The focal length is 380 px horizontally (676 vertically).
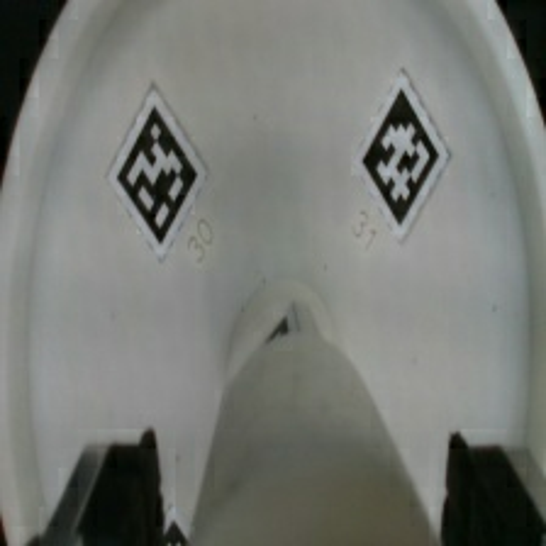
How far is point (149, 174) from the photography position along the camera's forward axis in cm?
13.6

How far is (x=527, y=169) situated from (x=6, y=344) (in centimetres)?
18.1

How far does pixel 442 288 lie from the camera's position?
14.4 cm

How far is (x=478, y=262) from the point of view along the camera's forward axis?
143mm

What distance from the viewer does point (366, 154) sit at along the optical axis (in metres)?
0.139

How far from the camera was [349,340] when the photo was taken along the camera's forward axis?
0.474 ft

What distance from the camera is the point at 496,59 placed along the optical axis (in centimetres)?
12.9

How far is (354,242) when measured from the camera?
5.57 inches

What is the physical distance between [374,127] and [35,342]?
128 mm

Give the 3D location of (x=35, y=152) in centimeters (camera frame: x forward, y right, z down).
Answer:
(12.5, -7.8, -2.1)

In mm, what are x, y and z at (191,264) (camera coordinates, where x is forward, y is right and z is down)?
(139, -31, -1)

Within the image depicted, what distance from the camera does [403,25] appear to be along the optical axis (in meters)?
0.135

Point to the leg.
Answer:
(305, 427)

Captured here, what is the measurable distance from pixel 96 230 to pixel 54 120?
0.078 ft
